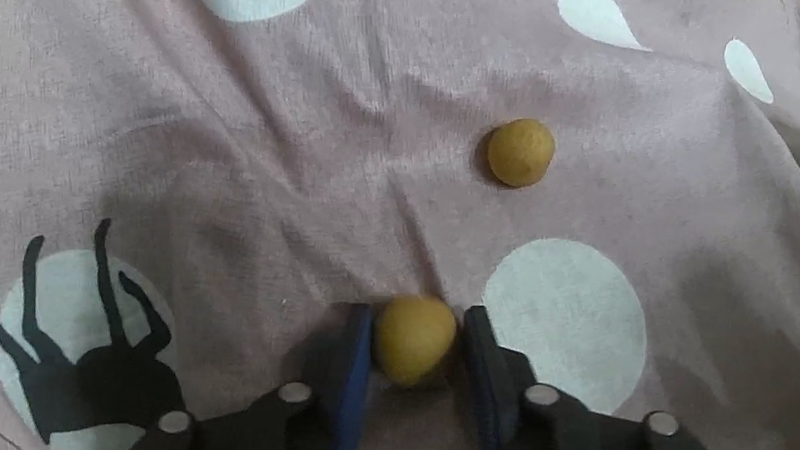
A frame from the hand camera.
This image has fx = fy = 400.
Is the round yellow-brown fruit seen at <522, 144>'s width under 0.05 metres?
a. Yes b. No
a

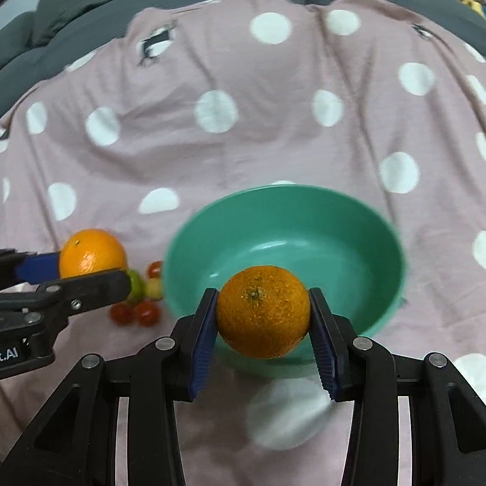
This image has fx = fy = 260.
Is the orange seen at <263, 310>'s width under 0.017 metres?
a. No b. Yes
a

